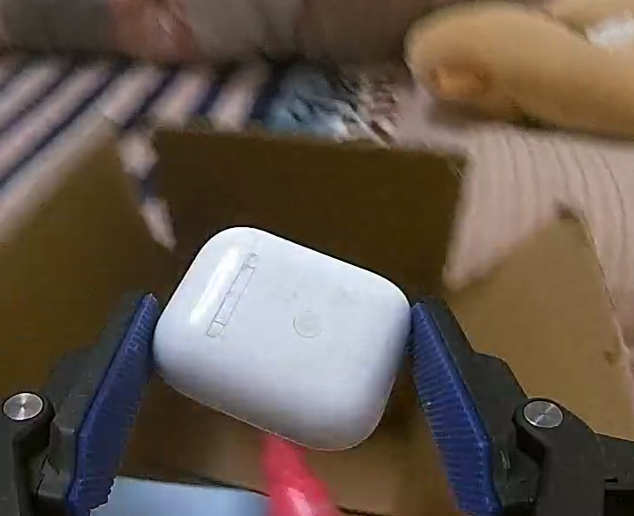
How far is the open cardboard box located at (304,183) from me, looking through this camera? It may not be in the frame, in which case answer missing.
I'd say 21.4 cm.
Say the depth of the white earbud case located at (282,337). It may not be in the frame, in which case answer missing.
Estimated at 10.9 cm.
